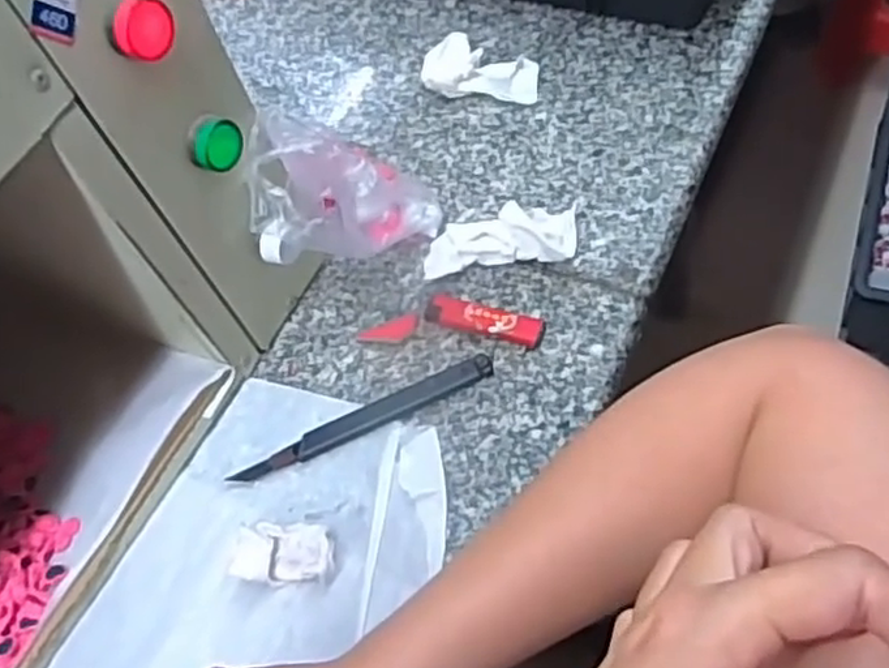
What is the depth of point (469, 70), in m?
0.643
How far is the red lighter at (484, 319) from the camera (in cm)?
52.2
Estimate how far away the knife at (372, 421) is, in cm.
49.5
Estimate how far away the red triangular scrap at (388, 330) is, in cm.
53.4
